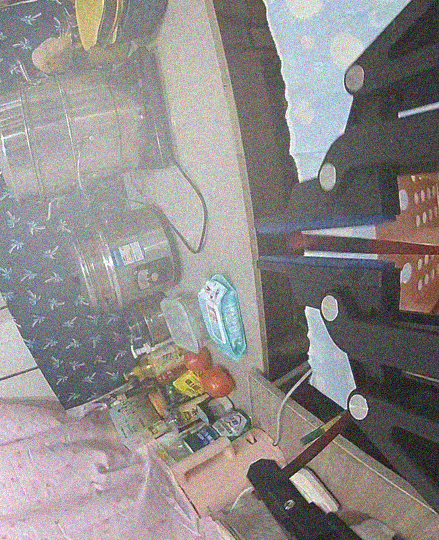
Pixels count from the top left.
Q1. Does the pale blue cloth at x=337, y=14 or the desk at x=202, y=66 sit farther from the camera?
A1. the desk

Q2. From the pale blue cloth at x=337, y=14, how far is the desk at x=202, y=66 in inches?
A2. 10.8 in

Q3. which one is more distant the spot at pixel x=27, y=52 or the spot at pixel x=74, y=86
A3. the spot at pixel x=27, y=52

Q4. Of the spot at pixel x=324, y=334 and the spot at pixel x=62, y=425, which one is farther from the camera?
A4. the spot at pixel x=62, y=425

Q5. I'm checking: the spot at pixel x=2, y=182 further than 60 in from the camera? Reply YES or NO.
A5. NO

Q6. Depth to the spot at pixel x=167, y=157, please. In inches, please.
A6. 25.7 in

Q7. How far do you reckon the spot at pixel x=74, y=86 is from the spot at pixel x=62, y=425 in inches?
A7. 43.1 in

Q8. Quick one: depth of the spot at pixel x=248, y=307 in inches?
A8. 24.7 in

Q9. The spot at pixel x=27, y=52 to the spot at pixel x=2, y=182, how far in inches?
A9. 15.8 in

